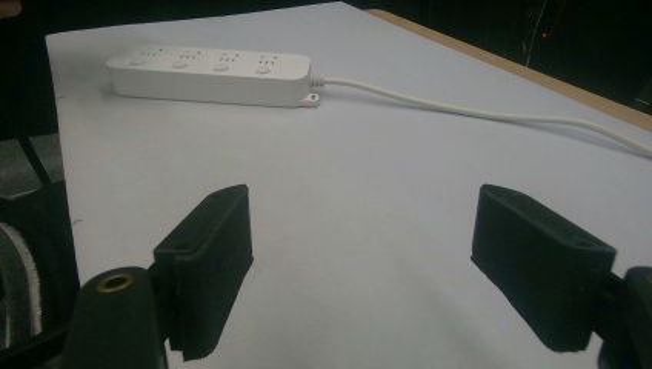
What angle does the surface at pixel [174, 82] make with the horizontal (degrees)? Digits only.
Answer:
84
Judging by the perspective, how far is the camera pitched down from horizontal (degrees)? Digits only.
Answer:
41
